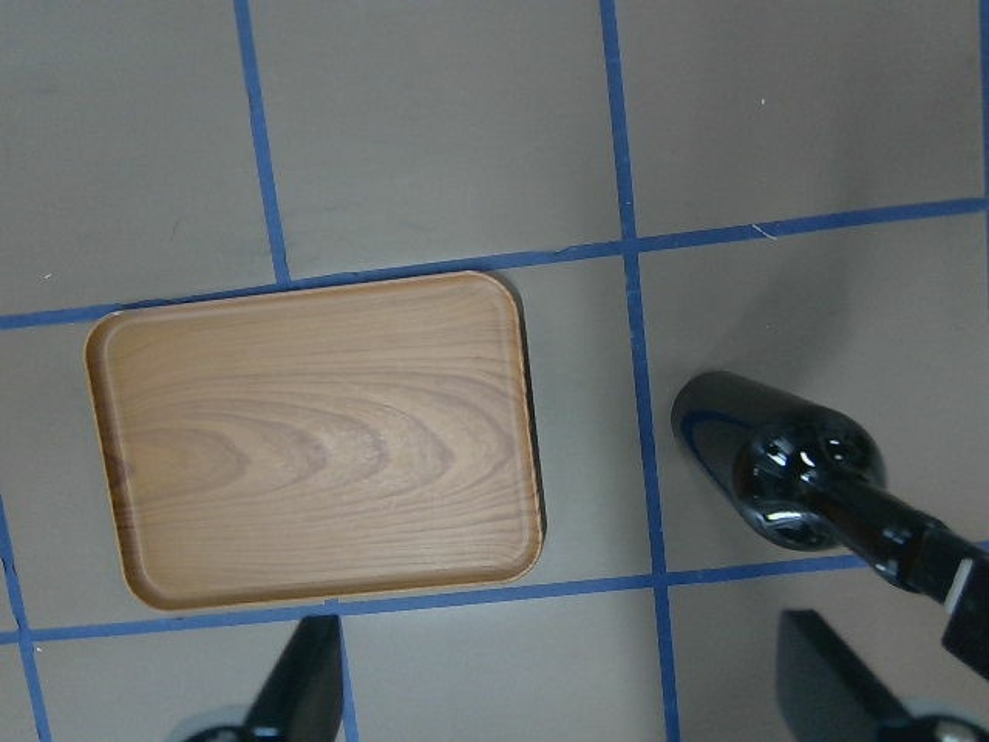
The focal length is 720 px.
The tray @ <317, 441>, left of the hand or right of it?
=> To line up with the tray @ <317, 441>, the gripper must shift left.
what is distance of the bottle @ <782, 464> to the camera
Give it in inches. No need to be exact.
=> In camera coordinates, the bottle @ <782, 464> has a depth of 13 in.
If we only count the gripper's forward direction, how far is the tray @ <317, 441> from the fingertips (inches)? No need to be exact.
=> The along-axis distance from the fingertips to the tray @ <317, 441> works out to 14 in.
How much do the fingers need to go left or right to get in line with the bottle @ <782, 464> (inches)? No need to be exact.
=> To line the gripper up with the bottle @ <782, 464>, it needs to move 5 in to the right.
